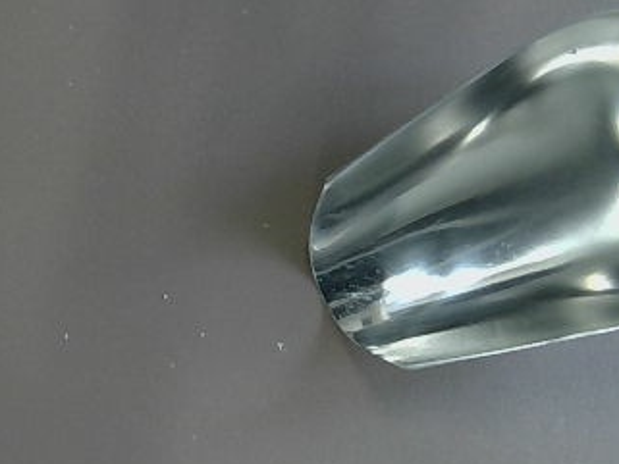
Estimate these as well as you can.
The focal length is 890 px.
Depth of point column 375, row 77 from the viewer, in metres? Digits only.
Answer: 0.332
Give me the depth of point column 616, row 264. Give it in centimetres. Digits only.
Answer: 30.6
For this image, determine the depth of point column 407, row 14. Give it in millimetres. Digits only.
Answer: 336
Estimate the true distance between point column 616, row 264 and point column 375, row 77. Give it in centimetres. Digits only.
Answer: 10.5
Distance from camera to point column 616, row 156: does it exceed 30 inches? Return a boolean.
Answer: False
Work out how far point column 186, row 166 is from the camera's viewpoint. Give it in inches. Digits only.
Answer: 12.5
